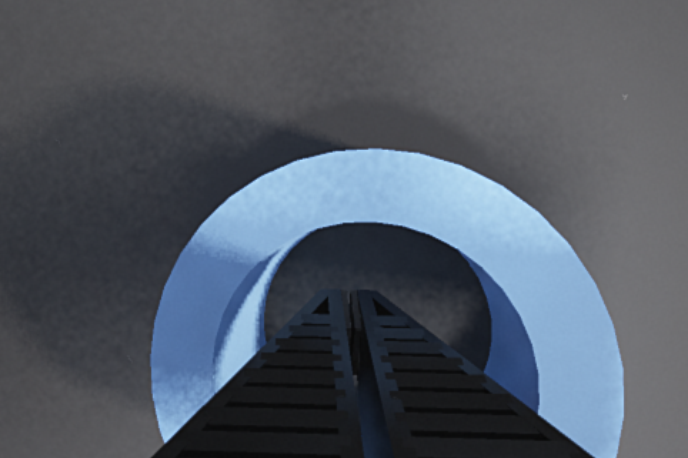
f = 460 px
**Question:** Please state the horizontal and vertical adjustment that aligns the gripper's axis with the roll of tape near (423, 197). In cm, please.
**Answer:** 2 centimetres to the right, 3 centimetres up

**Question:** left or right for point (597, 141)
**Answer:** right

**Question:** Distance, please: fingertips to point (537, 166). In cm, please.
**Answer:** about 8 centimetres

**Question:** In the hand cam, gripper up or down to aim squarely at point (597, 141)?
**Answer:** up

